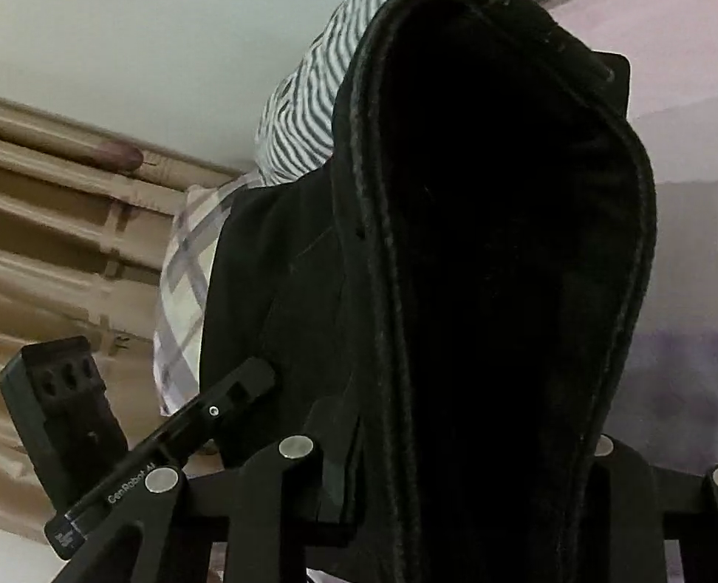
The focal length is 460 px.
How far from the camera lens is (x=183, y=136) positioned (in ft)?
3.15

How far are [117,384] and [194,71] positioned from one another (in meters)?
0.78

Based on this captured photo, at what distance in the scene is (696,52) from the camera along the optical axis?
0.15m

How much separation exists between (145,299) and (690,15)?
115.8cm

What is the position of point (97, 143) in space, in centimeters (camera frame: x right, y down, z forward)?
(-68.6, -34.4, 97.9)

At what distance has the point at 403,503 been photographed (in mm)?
64

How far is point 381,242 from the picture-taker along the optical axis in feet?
0.21

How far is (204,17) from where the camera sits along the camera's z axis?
57.1 centimetres

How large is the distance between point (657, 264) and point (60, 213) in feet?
3.92

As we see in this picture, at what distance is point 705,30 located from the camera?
14.5cm

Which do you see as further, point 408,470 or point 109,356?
point 109,356

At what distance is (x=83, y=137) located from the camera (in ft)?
3.15

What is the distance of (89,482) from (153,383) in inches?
38.42

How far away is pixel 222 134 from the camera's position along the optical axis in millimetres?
926

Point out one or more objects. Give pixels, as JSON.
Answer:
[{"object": "pants", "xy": [487, 259]}]

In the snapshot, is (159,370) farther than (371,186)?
Yes

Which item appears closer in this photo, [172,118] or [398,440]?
[398,440]

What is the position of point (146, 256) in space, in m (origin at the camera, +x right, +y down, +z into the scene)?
(-0.540, -0.075, 1.058)
